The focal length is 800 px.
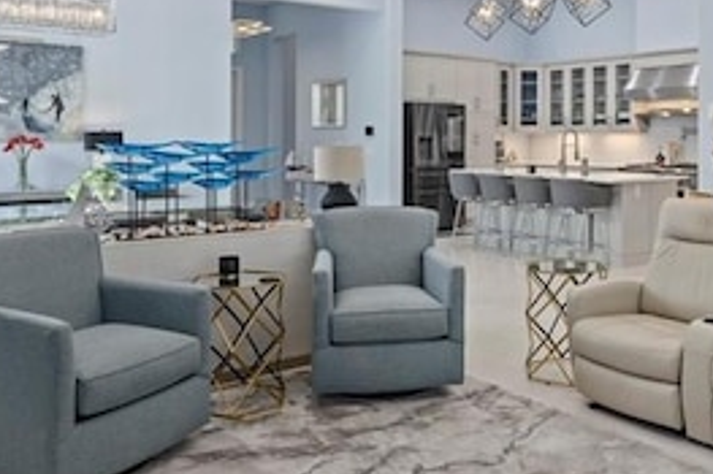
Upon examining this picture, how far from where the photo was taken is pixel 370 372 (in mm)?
3964

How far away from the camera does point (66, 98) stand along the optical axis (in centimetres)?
808

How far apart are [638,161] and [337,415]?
800 cm

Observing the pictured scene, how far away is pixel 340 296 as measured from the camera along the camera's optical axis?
4.20m

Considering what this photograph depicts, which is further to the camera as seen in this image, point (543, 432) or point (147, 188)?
point (147, 188)

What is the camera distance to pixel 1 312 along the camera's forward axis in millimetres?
3146

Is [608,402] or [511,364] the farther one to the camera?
[511,364]

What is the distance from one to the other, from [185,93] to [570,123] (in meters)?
5.43

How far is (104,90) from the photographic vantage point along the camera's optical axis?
27.2 ft

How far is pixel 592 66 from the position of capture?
10.7m

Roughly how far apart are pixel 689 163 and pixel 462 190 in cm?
300

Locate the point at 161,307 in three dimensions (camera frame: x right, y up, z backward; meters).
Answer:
(-0.84, -0.29, -3.67)

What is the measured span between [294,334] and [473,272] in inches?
132

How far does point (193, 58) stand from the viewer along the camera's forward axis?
8.73m

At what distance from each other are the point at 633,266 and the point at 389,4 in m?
4.52

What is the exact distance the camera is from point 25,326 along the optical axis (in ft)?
9.99

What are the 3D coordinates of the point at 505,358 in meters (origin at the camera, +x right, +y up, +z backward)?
(0.90, -0.71, -4.77)

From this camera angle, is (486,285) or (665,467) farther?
(486,285)

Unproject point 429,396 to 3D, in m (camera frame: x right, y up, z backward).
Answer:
(0.38, -0.79, -4.08)

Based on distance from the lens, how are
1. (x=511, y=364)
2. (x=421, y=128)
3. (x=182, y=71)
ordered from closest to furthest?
(x=511, y=364) < (x=182, y=71) < (x=421, y=128)

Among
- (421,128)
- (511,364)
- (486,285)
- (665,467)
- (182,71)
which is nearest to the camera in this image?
(665,467)

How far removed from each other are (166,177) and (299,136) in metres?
7.45

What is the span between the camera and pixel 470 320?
18.8 ft
